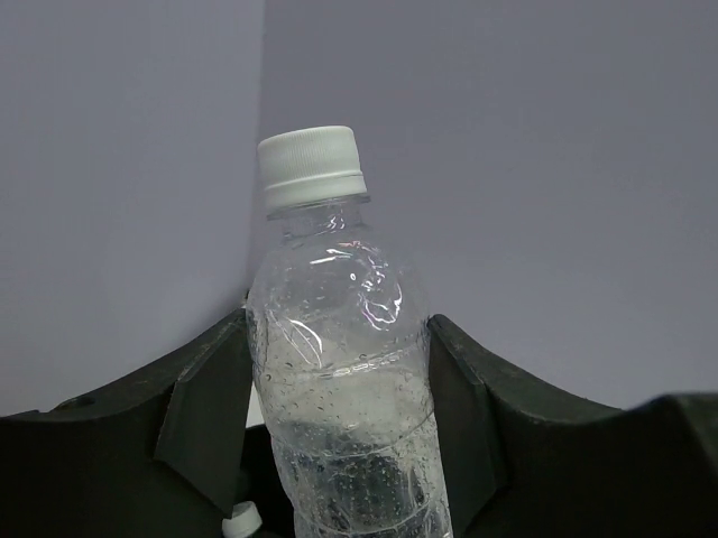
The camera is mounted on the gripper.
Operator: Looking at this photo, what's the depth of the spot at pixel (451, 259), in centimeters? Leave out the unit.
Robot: 62.1
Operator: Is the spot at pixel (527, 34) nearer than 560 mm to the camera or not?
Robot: Yes.
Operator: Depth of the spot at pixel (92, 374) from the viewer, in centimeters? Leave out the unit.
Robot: 47.4
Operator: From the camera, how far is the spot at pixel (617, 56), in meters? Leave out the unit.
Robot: 0.428
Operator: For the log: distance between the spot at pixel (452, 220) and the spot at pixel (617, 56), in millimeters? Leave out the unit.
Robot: 251
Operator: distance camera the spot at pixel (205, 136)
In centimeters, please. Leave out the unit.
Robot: 51.4
